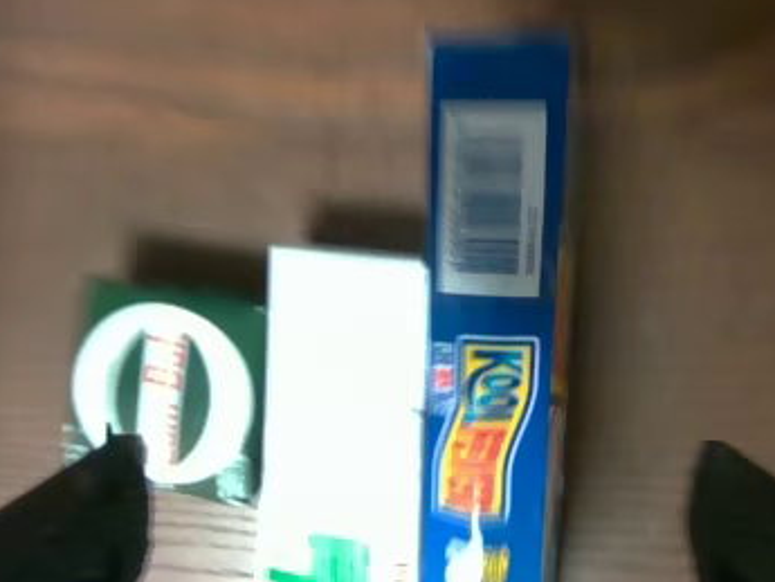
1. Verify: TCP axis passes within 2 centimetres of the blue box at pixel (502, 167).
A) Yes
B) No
B) No
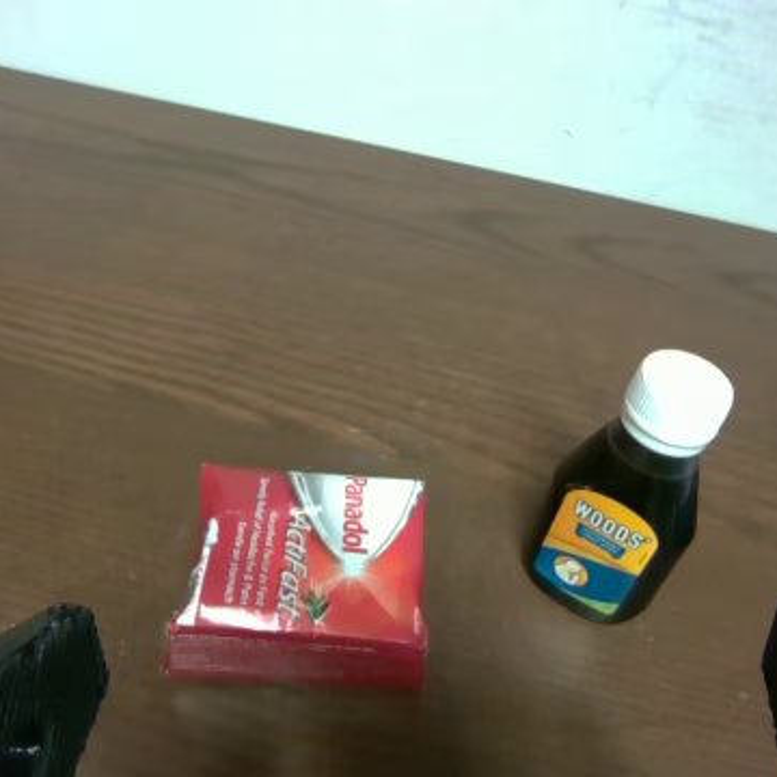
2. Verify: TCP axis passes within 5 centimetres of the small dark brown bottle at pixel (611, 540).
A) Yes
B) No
B) No
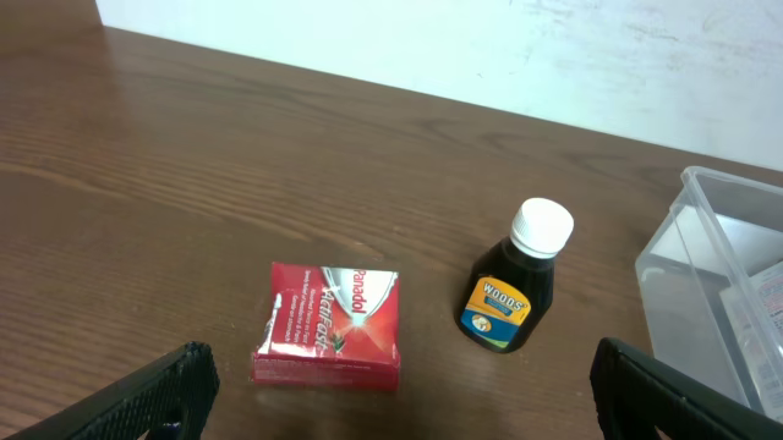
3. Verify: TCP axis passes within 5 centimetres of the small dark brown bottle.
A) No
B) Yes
A) No
